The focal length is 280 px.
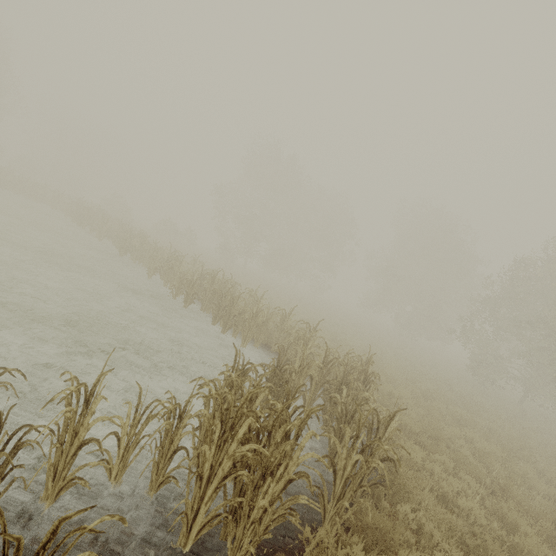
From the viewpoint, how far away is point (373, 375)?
7.66m

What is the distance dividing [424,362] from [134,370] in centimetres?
2094

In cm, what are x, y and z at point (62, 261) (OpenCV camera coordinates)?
(-972, -77, 1256)

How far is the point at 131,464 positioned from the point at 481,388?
2560 cm

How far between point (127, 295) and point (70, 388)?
9.48m

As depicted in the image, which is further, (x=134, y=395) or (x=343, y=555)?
(x=134, y=395)

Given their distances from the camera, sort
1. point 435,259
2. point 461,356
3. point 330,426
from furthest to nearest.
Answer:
1. point 461,356
2. point 435,259
3. point 330,426

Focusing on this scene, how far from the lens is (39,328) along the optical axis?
6.85 m

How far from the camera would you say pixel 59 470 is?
9.93 ft

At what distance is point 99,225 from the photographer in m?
20.4

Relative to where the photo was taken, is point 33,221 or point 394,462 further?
point 33,221

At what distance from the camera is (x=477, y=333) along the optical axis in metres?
20.5

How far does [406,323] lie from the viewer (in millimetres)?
32281

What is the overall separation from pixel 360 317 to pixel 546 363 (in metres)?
23.3

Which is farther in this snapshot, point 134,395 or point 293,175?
point 293,175

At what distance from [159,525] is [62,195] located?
31028 millimetres

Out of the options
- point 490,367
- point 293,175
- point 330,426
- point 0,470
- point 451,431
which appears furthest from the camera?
point 293,175

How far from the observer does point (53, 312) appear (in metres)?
7.90

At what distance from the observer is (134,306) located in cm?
1053

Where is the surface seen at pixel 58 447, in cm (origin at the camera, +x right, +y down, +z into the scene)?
(-247, 191, 313)

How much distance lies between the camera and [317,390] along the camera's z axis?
24.6 feet

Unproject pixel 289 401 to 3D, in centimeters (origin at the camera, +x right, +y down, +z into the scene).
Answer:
(14, 153, 343)
